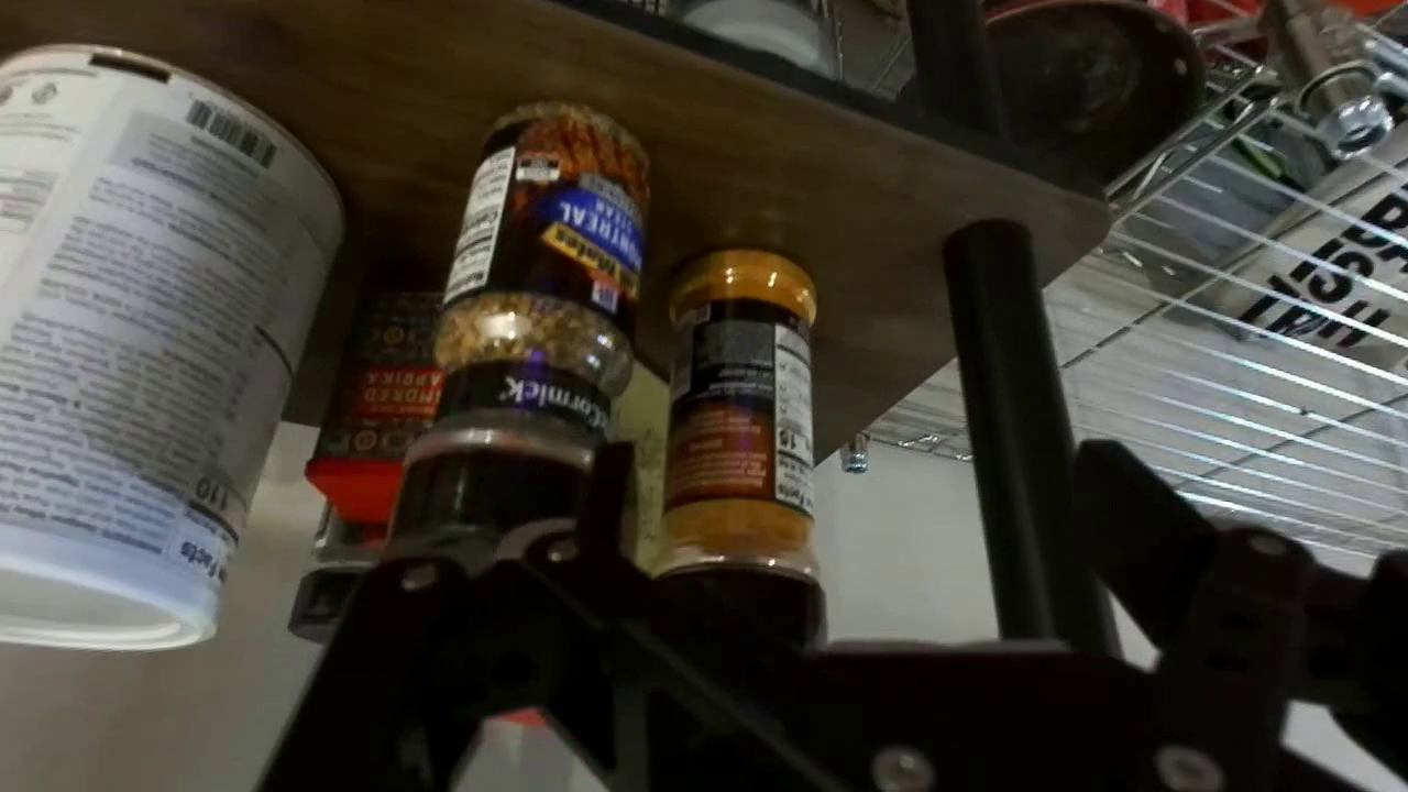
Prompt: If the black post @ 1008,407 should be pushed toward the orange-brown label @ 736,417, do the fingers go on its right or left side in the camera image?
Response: right

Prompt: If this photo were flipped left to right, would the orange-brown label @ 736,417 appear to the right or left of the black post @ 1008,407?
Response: right

